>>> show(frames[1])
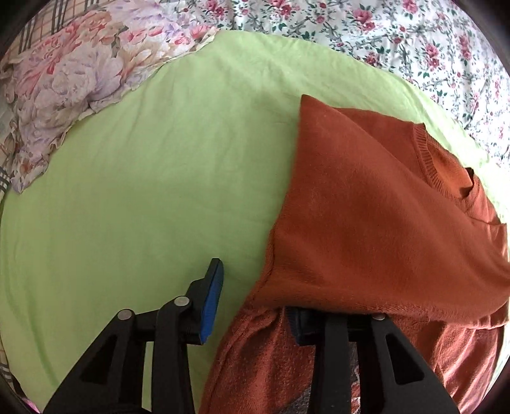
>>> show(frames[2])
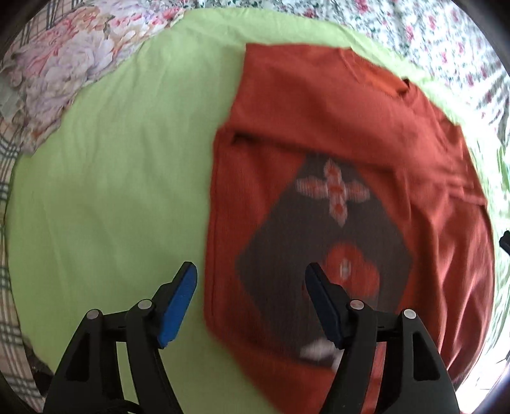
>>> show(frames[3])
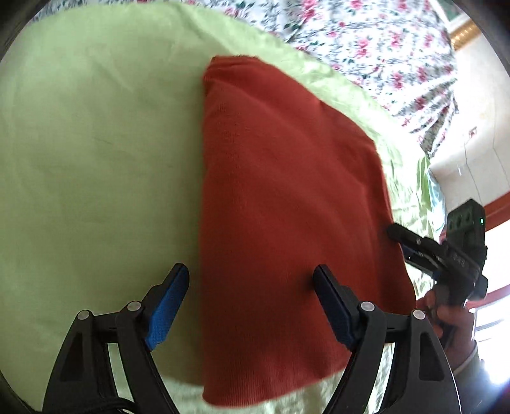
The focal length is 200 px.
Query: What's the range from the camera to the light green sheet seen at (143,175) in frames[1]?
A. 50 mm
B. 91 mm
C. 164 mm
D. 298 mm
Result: C.
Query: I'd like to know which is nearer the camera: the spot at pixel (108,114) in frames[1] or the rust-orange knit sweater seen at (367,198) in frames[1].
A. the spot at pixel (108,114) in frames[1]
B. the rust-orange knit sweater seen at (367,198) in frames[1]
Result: B.
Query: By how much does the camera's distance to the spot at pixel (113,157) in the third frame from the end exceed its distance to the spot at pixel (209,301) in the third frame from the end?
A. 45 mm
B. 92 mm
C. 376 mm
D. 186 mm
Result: B.
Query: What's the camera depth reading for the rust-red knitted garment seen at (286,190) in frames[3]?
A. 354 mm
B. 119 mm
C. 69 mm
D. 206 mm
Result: B.
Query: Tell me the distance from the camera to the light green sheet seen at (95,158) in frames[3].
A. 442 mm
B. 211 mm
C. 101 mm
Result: C.
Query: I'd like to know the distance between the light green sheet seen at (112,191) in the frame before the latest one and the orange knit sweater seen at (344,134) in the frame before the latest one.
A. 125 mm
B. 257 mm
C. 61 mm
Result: B.
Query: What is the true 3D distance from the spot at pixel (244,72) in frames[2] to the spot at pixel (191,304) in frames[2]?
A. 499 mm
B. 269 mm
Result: B.
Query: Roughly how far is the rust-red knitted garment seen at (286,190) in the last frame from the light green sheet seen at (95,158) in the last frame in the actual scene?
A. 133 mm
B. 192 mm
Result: A.
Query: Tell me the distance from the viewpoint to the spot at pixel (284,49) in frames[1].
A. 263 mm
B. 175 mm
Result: A.
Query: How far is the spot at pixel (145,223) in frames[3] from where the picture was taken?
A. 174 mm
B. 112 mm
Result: B.
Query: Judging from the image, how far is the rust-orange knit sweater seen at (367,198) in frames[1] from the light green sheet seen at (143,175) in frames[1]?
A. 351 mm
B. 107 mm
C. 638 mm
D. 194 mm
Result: D.
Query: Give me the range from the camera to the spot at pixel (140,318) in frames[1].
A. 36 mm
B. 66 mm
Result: B.
